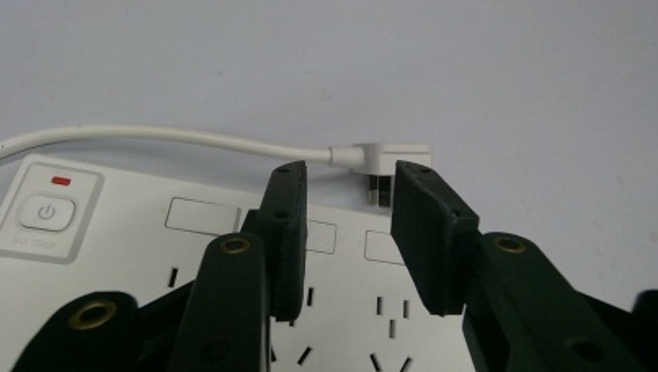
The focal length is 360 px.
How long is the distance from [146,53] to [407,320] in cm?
20.2

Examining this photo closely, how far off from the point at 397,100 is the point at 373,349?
0.497 feet

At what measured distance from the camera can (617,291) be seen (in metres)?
0.217

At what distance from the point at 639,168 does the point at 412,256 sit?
0.264 meters

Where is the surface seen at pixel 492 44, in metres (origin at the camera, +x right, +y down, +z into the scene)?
(0.125, -0.108, 0.271)

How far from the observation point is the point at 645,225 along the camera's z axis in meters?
0.242

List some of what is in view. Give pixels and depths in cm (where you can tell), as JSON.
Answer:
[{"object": "round power button", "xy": [48, 212], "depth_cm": 13.7}, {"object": "white cord", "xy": [144, 134]}]

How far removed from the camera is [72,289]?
133 millimetres

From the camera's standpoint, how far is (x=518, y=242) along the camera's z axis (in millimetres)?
76

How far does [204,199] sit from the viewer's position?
0.156 m

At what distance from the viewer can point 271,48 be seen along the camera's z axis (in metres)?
0.224

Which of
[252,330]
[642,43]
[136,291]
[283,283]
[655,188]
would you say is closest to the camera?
[252,330]

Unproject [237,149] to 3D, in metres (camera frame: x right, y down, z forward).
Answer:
(-0.044, -0.018, 0.172)

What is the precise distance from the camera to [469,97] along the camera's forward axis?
246 millimetres

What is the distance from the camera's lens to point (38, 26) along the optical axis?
0.195 metres

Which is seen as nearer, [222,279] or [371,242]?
[222,279]

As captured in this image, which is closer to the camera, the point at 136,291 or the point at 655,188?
the point at 136,291

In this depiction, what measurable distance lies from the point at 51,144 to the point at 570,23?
1.273 ft
